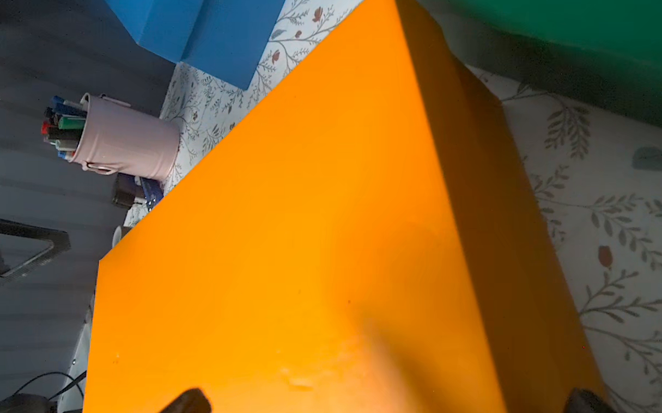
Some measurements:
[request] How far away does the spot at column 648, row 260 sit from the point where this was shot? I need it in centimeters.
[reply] 15 cm.
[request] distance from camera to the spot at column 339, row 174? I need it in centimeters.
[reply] 14 cm.
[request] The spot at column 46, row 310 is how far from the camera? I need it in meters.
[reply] 0.76 m.
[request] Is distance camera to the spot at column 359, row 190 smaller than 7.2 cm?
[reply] No.
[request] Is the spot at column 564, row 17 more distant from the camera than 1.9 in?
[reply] Yes.
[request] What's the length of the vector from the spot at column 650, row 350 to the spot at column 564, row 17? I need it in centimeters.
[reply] 14 cm.
